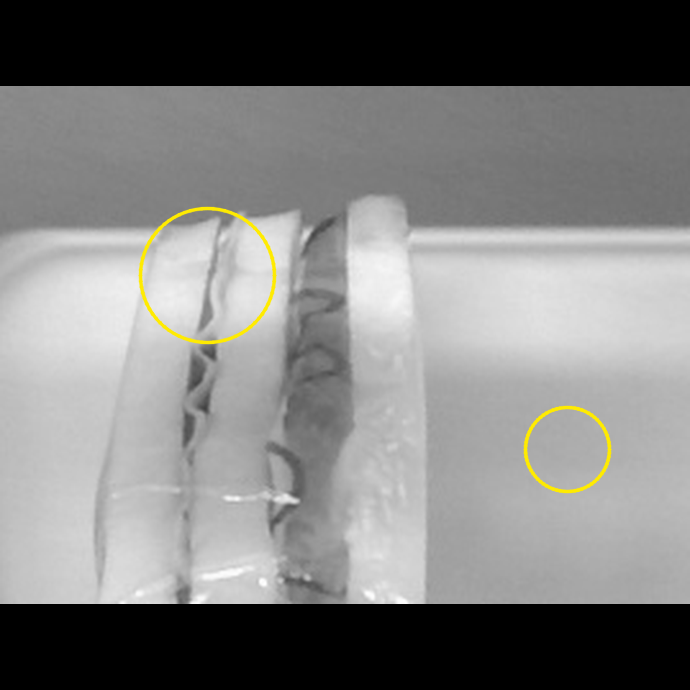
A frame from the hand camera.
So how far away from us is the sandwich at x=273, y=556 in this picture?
12.5 centimeters
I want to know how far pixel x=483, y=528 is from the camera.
28.8 centimeters
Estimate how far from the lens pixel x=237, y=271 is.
15.5 centimeters
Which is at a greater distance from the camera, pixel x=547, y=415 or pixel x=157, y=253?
Pixel x=547, y=415
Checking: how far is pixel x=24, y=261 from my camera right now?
27.0 centimeters
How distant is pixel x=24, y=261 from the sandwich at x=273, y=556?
17.1 centimeters
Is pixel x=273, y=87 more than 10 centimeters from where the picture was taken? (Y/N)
Y
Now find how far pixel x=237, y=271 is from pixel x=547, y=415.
15.3 centimeters
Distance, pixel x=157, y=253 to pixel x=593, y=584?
18.9 centimeters
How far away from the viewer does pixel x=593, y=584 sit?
29.3 centimeters
